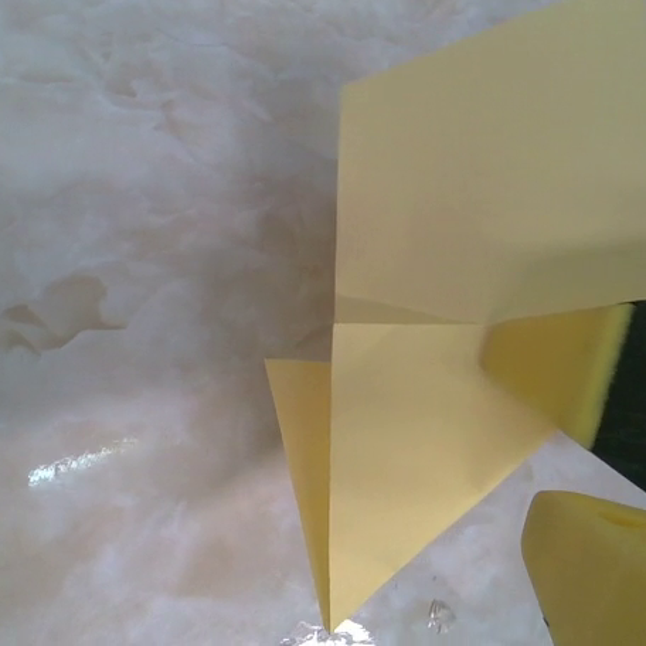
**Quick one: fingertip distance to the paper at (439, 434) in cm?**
7.9

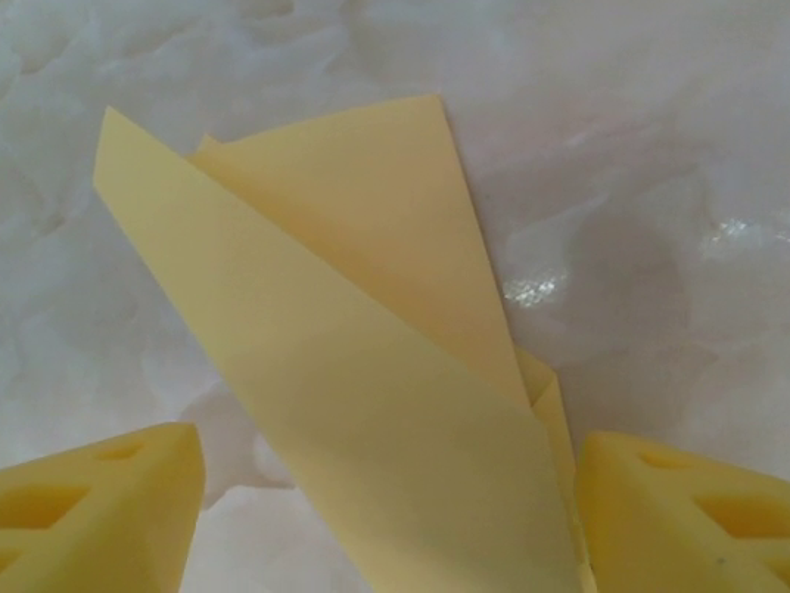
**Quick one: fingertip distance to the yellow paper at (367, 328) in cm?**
2.8

